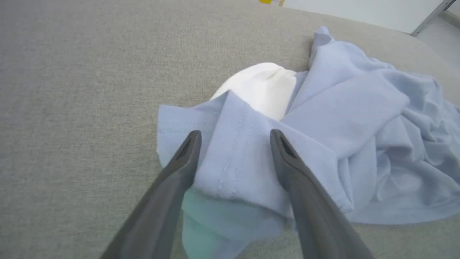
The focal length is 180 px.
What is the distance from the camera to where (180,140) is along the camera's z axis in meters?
0.118

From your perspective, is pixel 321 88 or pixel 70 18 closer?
pixel 321 88

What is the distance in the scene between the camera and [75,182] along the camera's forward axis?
13.0 cm

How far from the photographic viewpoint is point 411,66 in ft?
1.166

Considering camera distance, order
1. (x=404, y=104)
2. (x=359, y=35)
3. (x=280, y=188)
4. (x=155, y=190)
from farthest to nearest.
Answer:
1. (x=359, y=35)
2. (x=404, y=104)
3. (x=280, y=188)
4. (x=155, y=190)

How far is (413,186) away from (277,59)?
0.680 ft

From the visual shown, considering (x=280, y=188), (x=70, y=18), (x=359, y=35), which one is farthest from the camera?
(x=359, y=35)

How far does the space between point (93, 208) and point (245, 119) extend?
0.423ft

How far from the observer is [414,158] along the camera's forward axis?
0.498 ft

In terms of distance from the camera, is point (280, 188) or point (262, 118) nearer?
point (280, 188)

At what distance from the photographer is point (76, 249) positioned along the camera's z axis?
114 mm

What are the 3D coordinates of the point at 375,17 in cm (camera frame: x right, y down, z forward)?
(98.0, -70.9, 113.1)

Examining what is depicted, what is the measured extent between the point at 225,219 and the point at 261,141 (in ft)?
0.161

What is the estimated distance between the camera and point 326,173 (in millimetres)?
100

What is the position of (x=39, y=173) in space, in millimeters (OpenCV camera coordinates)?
(-146, 39, 127)

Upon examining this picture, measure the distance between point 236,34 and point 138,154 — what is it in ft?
0.713

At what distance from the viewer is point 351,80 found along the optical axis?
158 millimetres

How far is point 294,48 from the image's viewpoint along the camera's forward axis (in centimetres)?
27.4

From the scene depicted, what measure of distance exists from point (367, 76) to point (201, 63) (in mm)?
174

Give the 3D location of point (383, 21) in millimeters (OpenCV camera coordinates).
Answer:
(1055, -699, 1154)

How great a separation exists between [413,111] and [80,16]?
40.4cm

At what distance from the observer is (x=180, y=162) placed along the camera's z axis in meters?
0.083

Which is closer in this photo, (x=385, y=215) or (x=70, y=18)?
(x=385, y=215)
